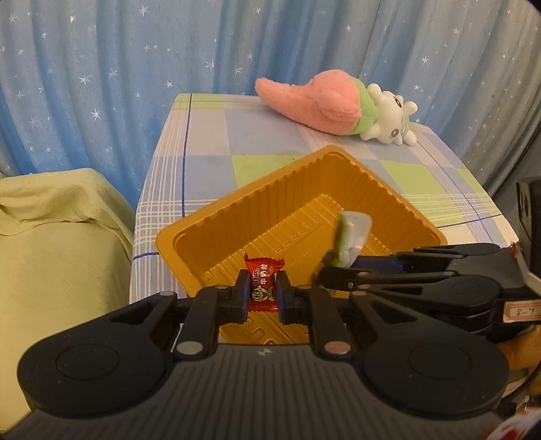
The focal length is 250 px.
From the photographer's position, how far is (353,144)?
49.5cm

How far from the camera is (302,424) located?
36 mm

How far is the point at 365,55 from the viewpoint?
1.811 ft

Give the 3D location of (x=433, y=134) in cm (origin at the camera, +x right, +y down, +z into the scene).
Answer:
(56.0, -26.5, 66.7)

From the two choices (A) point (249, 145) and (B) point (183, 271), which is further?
(A) point (249, 145)

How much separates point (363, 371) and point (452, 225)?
1.561 ft

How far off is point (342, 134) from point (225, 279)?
0.376 metres

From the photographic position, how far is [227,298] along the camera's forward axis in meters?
0.102

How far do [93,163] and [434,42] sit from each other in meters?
1.161

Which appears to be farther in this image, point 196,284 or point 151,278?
point 151,278

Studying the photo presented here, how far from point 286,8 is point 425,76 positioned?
490 mm

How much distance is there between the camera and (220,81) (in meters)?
0.585

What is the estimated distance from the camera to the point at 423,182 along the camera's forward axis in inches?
17.86

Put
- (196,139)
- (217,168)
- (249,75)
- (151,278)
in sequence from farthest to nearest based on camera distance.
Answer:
(249,75)
(196,139)
(217,168)
(151,278)

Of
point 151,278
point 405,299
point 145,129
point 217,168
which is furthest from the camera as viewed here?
point 145,129

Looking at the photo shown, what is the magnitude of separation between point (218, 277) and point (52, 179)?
64.6 cm

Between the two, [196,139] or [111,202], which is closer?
[196,139]

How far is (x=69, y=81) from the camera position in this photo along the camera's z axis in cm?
45.2

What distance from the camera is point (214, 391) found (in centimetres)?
4.5

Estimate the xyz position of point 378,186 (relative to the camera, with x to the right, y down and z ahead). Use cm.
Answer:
(15.1, -3.7, 30.9)

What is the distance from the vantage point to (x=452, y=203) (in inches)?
16.96

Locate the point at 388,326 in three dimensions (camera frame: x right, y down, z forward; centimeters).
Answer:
(3.8, 3.4, 6.5)

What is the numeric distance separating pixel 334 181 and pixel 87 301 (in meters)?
0.642
